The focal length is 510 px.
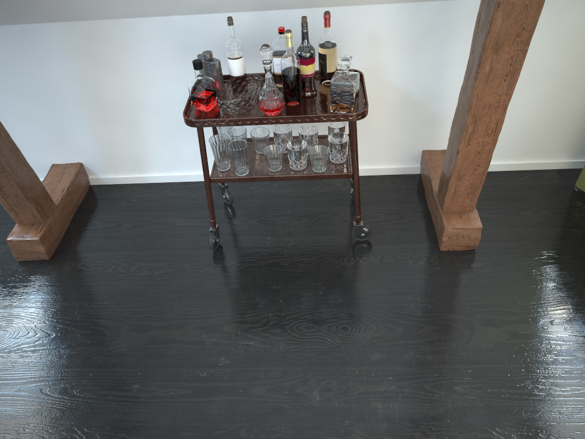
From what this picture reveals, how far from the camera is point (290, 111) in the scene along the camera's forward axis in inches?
82.4

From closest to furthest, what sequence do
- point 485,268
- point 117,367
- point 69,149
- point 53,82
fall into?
point 117,367, point 485,268, point 53,82, point 69,149

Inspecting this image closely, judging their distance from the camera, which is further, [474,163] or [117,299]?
[117,299]

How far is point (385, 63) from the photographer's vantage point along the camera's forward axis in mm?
2451

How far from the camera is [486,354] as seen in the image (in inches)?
78.5

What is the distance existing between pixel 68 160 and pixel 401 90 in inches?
74.2

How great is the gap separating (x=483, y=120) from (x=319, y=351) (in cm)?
112

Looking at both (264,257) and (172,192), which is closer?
(264,257)

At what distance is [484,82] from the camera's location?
6.00 feet

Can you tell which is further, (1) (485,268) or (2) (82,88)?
(2) (82,88)

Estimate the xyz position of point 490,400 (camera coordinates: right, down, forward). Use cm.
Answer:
(72, 66, 185)

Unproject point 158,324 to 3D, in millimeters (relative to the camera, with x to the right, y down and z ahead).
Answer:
(-584, 457, 2209)

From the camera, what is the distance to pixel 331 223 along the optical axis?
2.62 metres

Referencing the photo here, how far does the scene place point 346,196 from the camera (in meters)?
2.77

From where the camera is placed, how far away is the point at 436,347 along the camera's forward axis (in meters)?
2.03

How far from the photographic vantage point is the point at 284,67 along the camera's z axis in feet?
6.62

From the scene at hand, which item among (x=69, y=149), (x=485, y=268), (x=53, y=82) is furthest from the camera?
(x=69, y=149)

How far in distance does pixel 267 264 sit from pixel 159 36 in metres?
1.20

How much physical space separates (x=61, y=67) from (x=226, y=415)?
1.85 m

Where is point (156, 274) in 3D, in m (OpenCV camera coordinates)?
(-0.65, 0.26, 2.43)

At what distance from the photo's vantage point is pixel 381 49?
241cm

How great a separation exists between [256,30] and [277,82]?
32cm

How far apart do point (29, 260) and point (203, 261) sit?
35.0 inches
